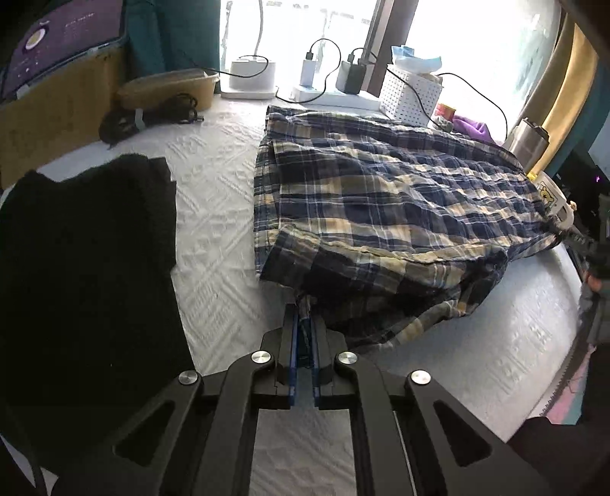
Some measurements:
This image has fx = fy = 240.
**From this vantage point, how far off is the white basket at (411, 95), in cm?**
approximately 33.7 cm

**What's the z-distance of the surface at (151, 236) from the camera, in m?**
approximately 0.133 m

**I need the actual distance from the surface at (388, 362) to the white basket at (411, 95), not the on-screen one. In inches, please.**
approximately 17.8 in

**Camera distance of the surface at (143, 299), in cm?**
approximately 10.9 cm

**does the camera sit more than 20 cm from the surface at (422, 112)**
yes

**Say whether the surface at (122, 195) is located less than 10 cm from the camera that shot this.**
no

